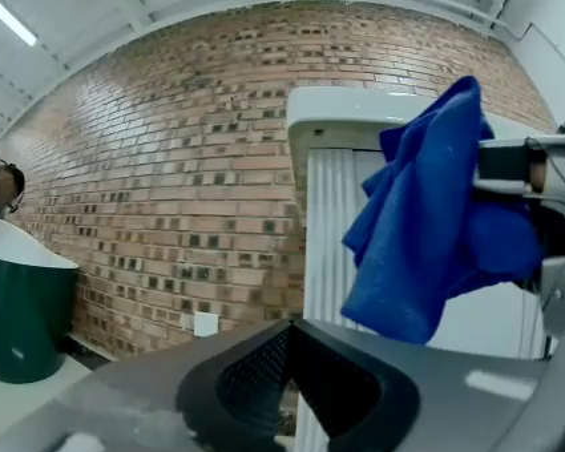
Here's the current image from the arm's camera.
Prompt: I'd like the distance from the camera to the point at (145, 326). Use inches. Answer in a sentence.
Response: From the viewpoint of this photo, the point at (145, 326) is 26.3 in away.

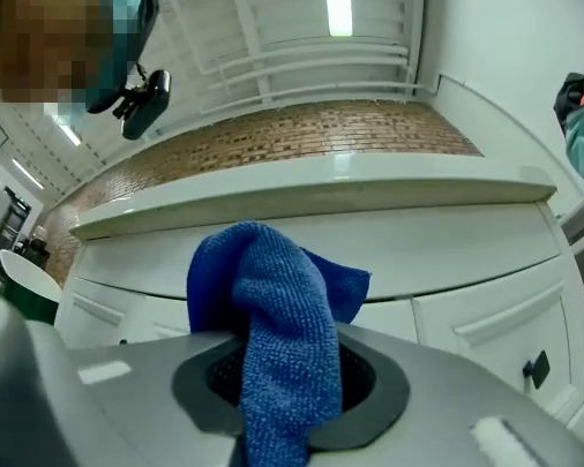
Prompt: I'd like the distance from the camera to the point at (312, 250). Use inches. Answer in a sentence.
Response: From the viewpoint of this photo, the point at (312, 250) is 6.6 in away.

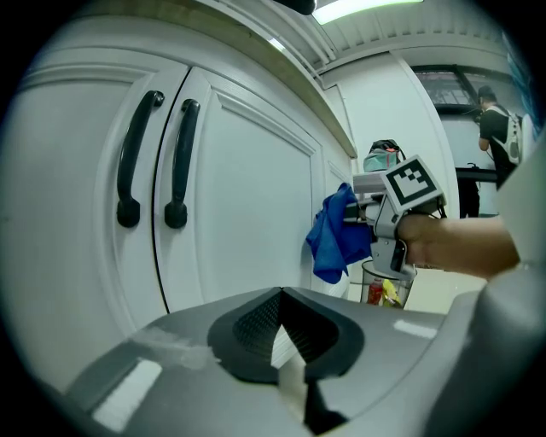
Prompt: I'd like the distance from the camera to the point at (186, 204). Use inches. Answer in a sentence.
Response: From the viewpoint of this photo, the point at (186, 204) is 3.7 in away.

